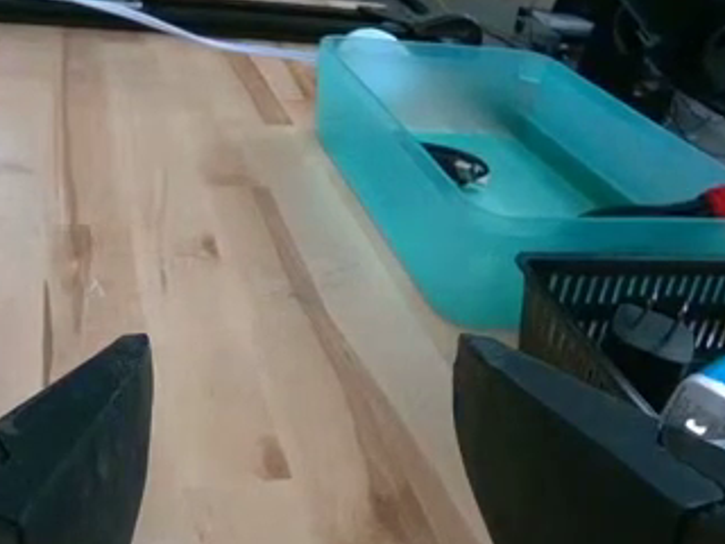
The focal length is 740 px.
the spot at pixel <141, 323> distance from lens:
12.6 in.
the spot at pixel <275, 134> or the spot at pixel <282, 517> farther away:
The spot at pixel <275, 134>.
extra camera distance the spot at pixel <23, 35> compared to the spot at pixel <164, 175>:
5.6 in.
measured distance the spot at pixel <159, 418> to the spot at pixel <23, 35>:
17.5 in.
range the spot at pixel <703, 540> to the spot at pixel <282, 517>:
8.2 in.
viewer distance to the spot at pixel <159, 418>:
10.9 in.
3D dist the spot at pixel <275, 134> to the spot at pixel <164, 175>:
4.2 in.
